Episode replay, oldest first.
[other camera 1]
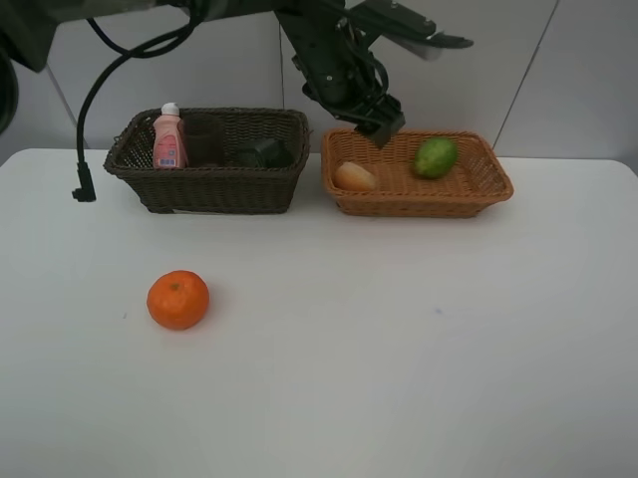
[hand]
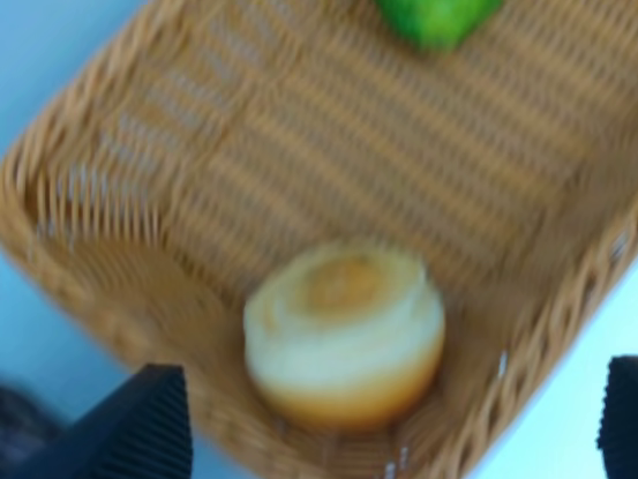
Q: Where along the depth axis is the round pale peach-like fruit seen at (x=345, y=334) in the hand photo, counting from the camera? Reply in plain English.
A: Estimated at 22.8 centimetres.
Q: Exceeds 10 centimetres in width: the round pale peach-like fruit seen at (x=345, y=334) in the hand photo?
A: No
